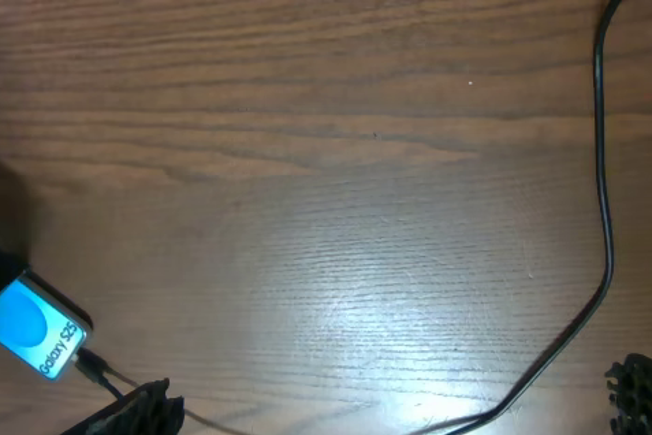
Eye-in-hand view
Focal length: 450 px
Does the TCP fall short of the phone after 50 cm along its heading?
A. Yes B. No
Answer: B
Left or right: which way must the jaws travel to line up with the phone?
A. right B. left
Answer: B
